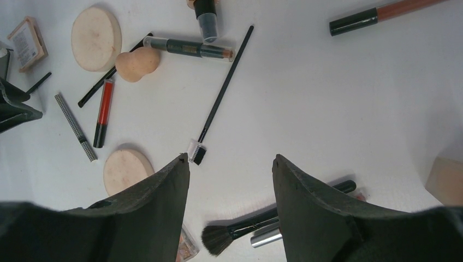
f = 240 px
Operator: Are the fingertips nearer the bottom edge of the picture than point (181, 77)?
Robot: Yes.
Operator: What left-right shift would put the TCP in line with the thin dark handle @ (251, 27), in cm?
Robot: About 2.2 centimetres right.
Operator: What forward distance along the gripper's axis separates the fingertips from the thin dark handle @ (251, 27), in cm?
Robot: Close to 16.7 centimetres.
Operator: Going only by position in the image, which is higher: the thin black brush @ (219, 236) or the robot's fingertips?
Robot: The robot's fingertips are higher in the image.
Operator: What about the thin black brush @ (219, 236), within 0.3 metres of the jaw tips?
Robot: yes
